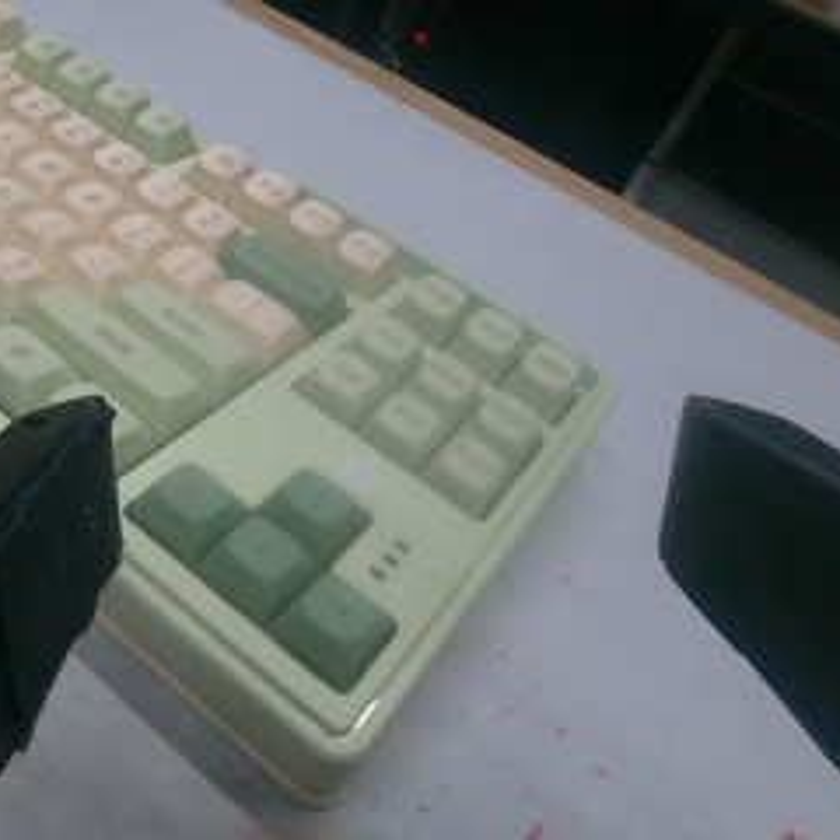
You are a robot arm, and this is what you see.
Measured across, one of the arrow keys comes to 0.017 meters.
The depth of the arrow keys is 0.146 meters.
